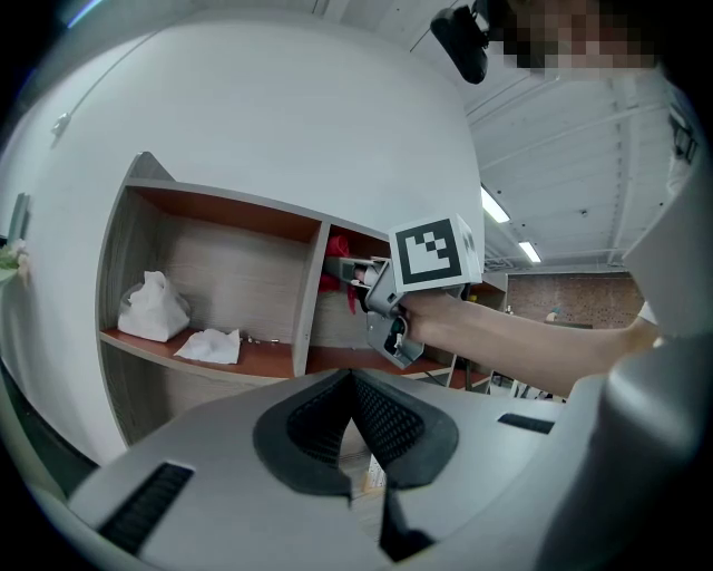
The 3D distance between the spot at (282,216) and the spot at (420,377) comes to 34.1 cm.
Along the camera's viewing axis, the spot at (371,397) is 8.2 cm out.
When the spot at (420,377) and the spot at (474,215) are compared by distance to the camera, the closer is the spot at (420,377).
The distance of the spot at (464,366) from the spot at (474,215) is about 57.3 cm.
